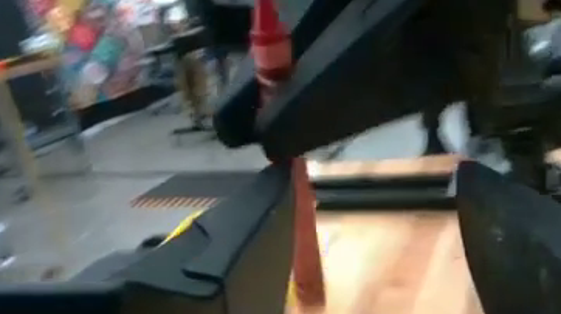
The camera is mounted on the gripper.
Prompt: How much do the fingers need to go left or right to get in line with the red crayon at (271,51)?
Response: Left 2.5 centimeters.

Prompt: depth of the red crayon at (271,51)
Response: Roughly 11.9 centimeters.

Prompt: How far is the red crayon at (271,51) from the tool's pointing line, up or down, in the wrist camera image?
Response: Up 2.4 centimeters.

